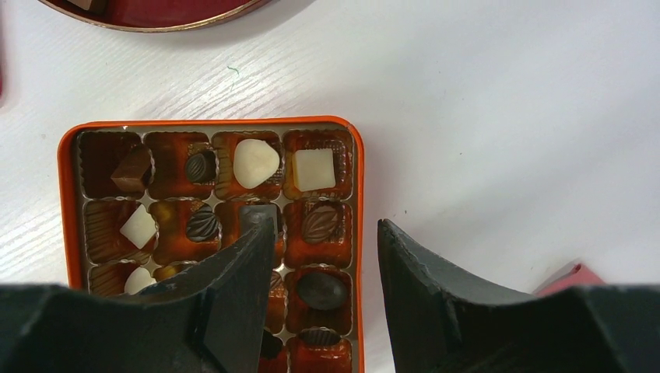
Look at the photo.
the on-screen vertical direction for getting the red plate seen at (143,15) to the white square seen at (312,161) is down
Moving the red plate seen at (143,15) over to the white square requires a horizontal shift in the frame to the right.
